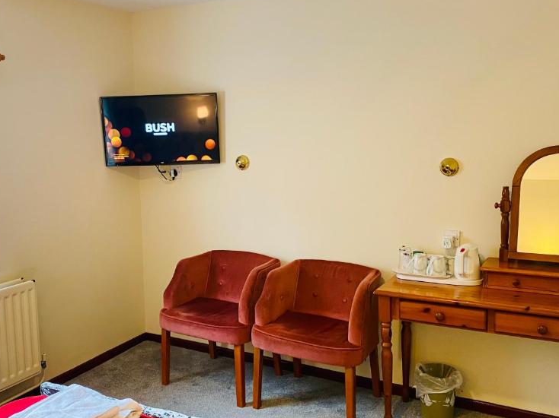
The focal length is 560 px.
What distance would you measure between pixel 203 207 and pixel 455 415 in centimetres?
203

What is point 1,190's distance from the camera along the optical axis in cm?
307

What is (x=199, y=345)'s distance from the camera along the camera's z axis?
13.3 ft

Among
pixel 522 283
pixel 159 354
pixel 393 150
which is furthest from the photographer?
pixel 159 354

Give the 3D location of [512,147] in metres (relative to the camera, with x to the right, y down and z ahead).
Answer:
(1.20, -0.32, 2.98)

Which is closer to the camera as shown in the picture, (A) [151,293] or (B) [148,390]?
(B) [148,390]

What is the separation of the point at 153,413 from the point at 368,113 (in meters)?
2.04

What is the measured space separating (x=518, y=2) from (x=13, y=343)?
3235 mm

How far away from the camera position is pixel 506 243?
2.97m

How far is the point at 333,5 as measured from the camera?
3.29 meters

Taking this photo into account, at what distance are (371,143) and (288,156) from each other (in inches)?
21.3

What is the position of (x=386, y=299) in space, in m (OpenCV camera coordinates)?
(0.55, 0.46, 2.91)

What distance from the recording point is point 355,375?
3078mm

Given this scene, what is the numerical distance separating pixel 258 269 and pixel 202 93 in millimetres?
1211

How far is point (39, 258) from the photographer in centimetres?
333

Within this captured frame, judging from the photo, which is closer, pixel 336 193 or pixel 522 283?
pixel 522 283

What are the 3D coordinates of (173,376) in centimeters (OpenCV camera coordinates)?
(-69, 110, 361)

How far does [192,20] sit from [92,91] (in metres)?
0.82

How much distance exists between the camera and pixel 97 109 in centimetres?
370

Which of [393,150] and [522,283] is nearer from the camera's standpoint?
[522,283]

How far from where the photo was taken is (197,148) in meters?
3.67

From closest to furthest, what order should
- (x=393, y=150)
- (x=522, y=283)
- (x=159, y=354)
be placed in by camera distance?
(x=522, y=283) < (x=393, y=150) < (x=159, y=354)

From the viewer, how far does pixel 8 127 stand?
3101mm
